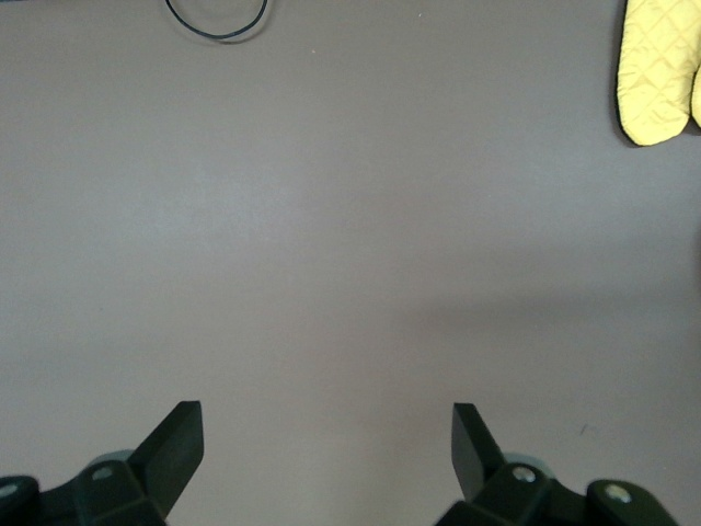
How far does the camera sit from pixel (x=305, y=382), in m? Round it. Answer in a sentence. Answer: The distance from the camera to pixel (x=305, y=382) is 0.63m.
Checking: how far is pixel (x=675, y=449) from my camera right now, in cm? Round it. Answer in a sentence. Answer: Pixel (x=675, y=449) has a depth from the camera of 63cm.
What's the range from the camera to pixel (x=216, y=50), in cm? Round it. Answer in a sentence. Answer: The distance between the lens and pixel (x=216, y=50) is 59cm.
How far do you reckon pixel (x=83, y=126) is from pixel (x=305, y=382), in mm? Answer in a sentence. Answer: The segment joining pixel (x=83, y=126) and pixel (x=305, y=382) has a length of 490mm.
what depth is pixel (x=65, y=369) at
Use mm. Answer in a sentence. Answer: The distance from the camera to pixel (x=65, y=369) is 638mm.
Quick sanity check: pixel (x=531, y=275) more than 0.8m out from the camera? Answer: No.
